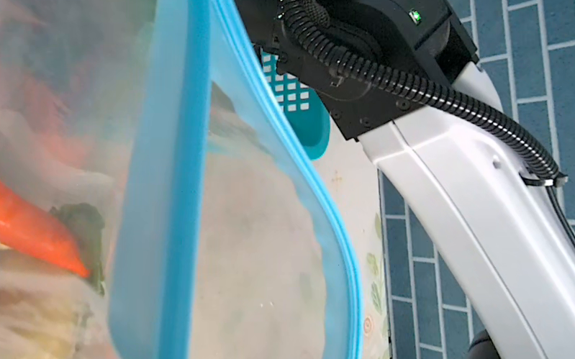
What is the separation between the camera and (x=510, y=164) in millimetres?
273

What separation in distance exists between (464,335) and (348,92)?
66.2cm

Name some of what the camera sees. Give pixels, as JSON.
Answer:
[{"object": "light-blue zipper", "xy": [171, 133]}]

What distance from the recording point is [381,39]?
0.254 m

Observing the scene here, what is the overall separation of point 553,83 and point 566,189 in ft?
0.434

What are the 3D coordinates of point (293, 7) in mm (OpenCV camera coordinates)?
(2, -79, 237)

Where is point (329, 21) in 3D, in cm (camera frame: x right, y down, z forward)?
(1.9, -7.5, 24.9)

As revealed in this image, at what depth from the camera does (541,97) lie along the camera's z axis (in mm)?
748

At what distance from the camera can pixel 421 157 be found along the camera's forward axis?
0.871 ft

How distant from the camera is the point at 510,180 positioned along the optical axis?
0.272 metres

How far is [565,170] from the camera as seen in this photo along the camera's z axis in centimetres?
74.1

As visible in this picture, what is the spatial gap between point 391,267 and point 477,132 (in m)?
0.643

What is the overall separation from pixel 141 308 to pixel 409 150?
8.07 inches

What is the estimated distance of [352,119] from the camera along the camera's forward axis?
265mm

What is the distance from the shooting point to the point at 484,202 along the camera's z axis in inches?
10.60
